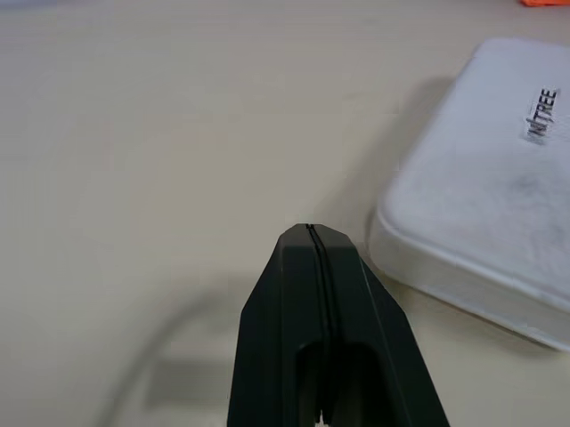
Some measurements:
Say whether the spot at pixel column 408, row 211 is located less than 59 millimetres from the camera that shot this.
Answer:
no
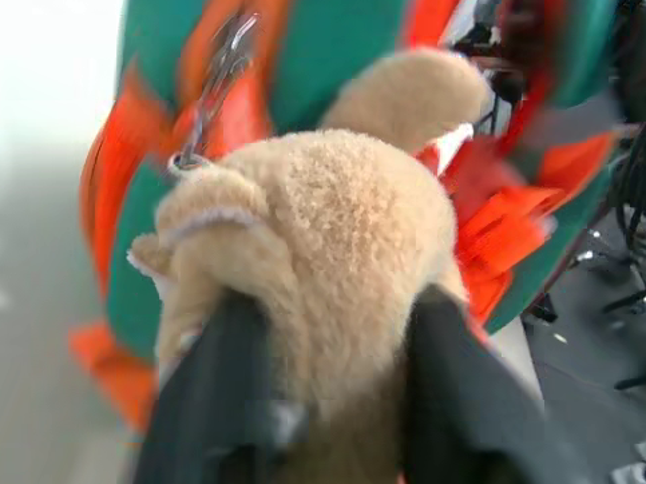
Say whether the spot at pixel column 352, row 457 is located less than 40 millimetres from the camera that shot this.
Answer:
no
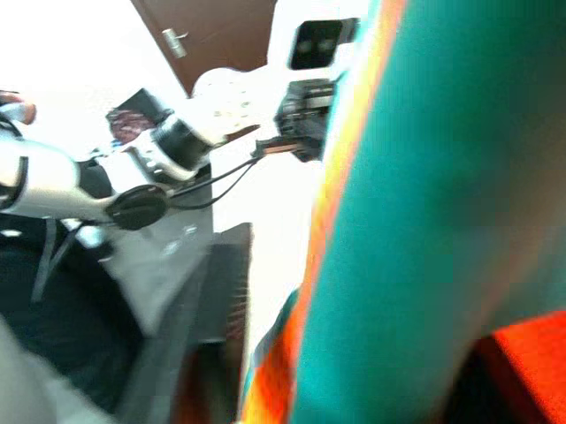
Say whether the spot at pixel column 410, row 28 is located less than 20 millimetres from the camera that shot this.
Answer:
no
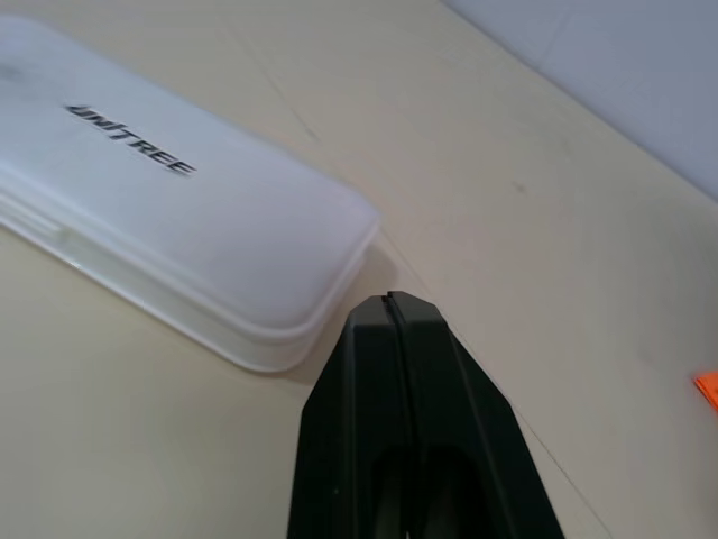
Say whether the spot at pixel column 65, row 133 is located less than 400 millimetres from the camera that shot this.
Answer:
yes
